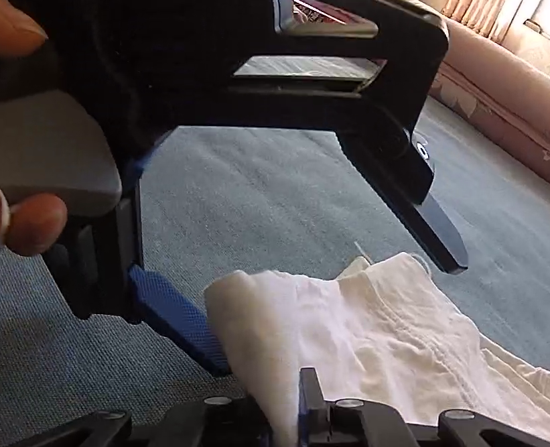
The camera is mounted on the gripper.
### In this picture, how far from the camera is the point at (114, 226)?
Approx. 0.177 m.

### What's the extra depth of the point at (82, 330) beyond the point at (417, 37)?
Approx. 0.093 m.

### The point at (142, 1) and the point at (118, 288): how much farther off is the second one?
Approx. 0.071 m.

